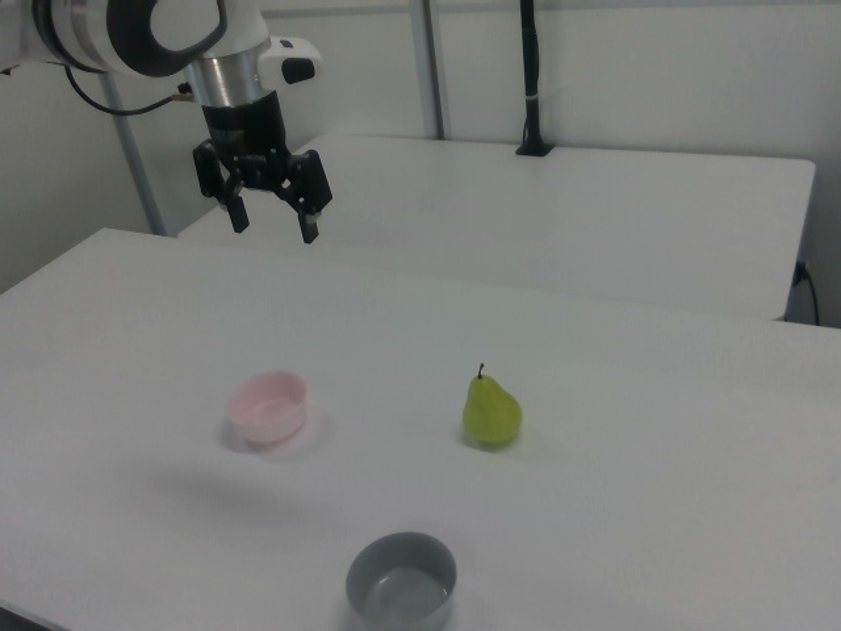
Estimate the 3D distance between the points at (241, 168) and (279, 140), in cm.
5.6
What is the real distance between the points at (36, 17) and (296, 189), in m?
0.283
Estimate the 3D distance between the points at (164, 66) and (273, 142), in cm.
15.7
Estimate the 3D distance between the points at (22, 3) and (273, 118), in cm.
23.5
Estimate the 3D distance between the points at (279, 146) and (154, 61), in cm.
17.7
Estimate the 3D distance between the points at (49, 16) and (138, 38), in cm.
9.2
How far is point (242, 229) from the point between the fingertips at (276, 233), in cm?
4.4
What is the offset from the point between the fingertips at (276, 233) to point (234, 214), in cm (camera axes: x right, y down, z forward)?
-4.6, -2.0, -0.4
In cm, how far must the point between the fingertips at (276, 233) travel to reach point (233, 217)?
5.1
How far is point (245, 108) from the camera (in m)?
0.788
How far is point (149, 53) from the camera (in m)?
0.647
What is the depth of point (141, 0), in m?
0.627
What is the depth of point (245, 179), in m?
0.849
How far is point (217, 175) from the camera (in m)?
0.888
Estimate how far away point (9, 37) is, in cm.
66.7
